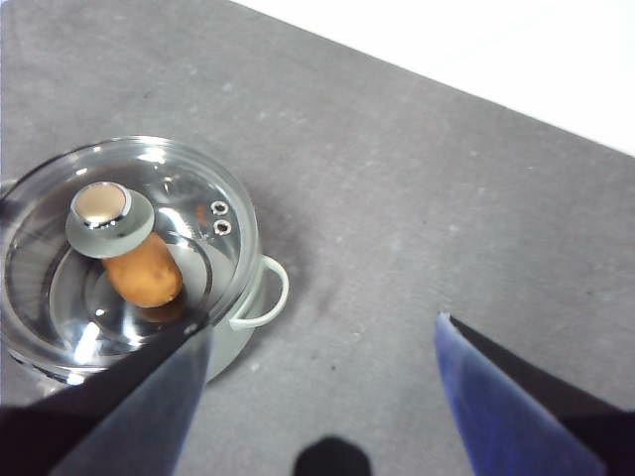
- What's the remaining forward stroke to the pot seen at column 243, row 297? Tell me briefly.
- About 232 mm along the axis.
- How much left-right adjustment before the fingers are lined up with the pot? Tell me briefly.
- Roughly 71 mm left for the pot.
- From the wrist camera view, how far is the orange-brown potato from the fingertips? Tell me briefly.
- Around 333 mm, I'd say.
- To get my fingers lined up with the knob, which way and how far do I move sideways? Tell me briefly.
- 166 mm left, approximately.
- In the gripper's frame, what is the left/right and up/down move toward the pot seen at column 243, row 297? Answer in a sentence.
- The gripper should go 71 mm left and 120 mm down.
